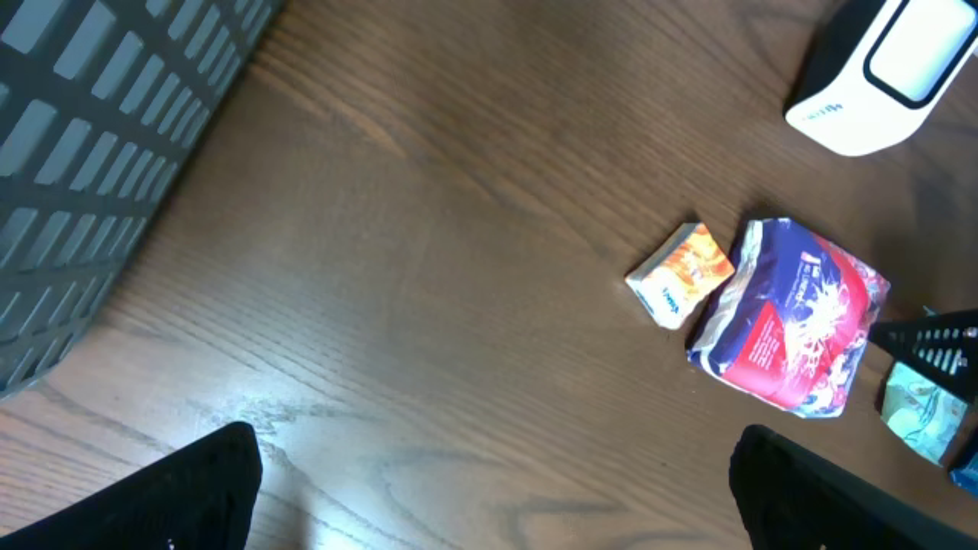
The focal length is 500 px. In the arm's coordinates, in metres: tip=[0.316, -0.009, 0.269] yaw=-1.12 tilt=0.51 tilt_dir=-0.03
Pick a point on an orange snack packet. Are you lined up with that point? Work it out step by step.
Orange snack packet: pixel (688, 268)
Spot straight below the gripper: (394, 319)
Offset right in the image ≈ 0.221 m
Offset up in the image ≈ 0.041 m
Image right, in the arm's axes = (cos(yaw), sin(yaw)) = (cos(-1.12), sin(-1.12)) = (0.436, -0.900)
Image up, in the arm's axes = (-sin(yaw), cos(yaw)) = (0.900, 0.436)
Move = offset right · image right + offset up · image up = 0.221 · (0.436, -0.900) + 0.041 · (0.900, 0.436) = (0.133, -0.181) m
New position = tip + move = (0.316, -0.009) + (0.133, -0.181) = (0.449, -0.190) m
Distance to move = √(0.133² + (-0.181)²) = 0.225 m
Lined up (within 0.02 m)? 0.225 ≥ 0.02, so no
